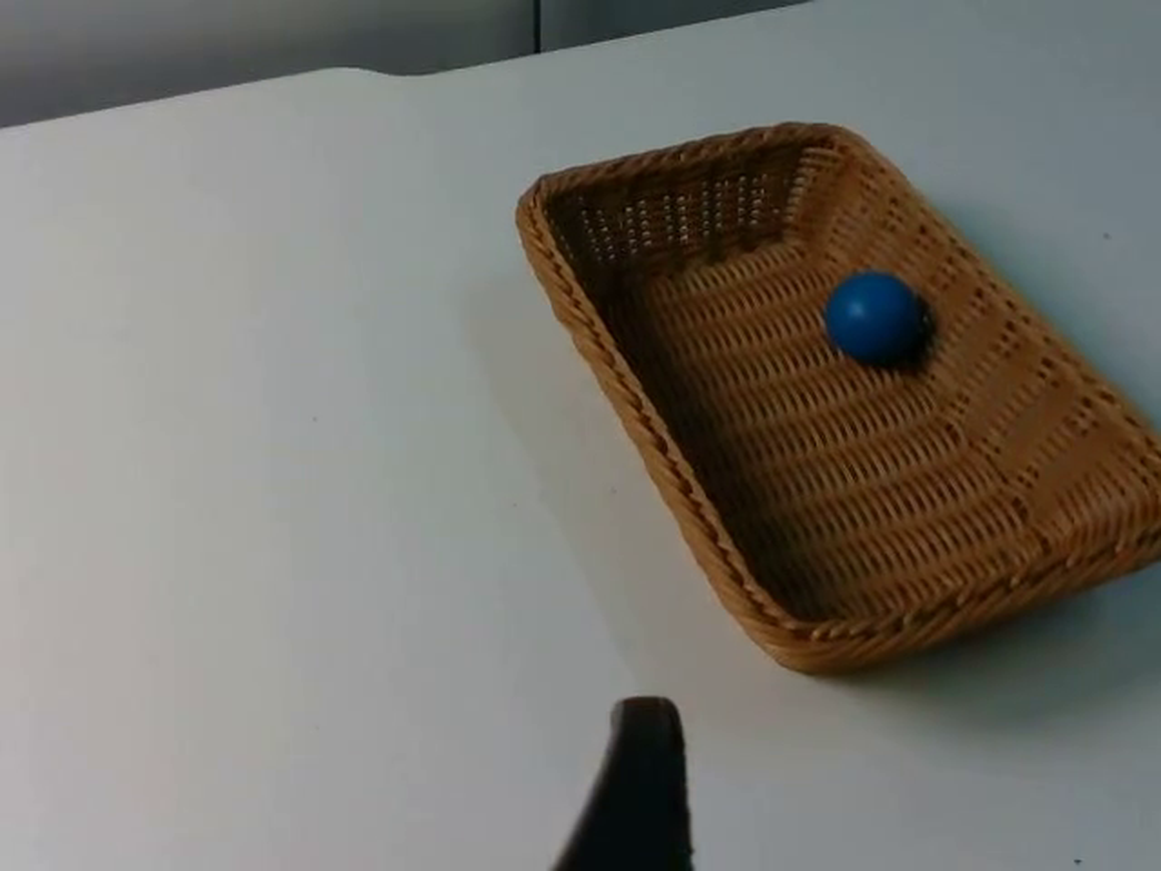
object width the ball: 5 cm.
the basket at (842, 392) to the ball at (873, 318) straight line: 4 cm.
the basket distance from viewpoint: 54 cm.
